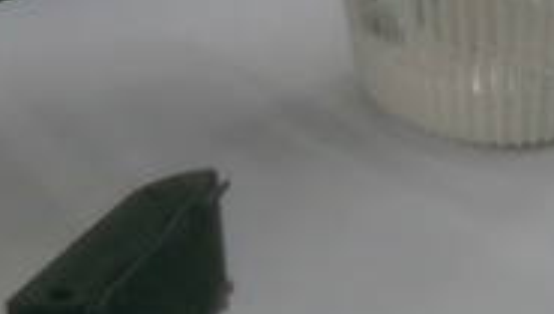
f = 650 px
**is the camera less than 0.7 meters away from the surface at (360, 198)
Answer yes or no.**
yes

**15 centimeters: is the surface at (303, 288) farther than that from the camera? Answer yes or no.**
yes

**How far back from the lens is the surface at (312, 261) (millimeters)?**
That's 250 millimeters.

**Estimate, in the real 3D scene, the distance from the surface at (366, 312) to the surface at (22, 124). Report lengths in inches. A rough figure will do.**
The distance is about 9 inches.

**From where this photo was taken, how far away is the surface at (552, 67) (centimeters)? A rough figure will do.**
26 centimeters or so.

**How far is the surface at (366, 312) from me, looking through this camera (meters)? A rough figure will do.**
About 0.22 meters from the camera.

